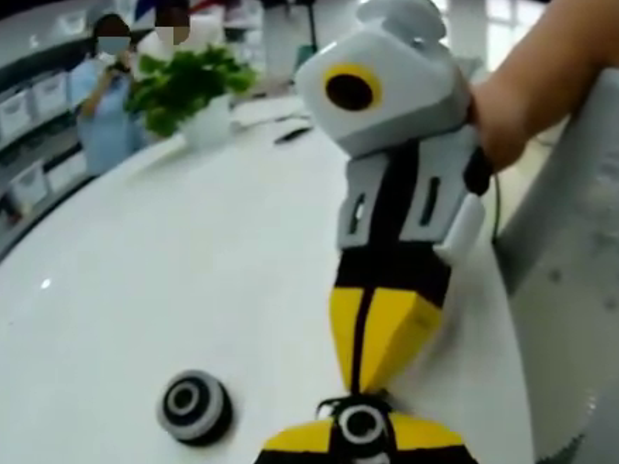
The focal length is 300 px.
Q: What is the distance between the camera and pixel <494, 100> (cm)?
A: 15.9
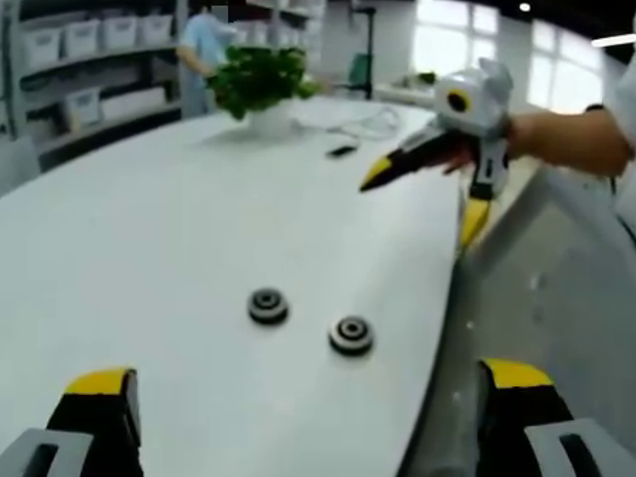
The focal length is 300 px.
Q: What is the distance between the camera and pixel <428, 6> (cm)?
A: 337.8
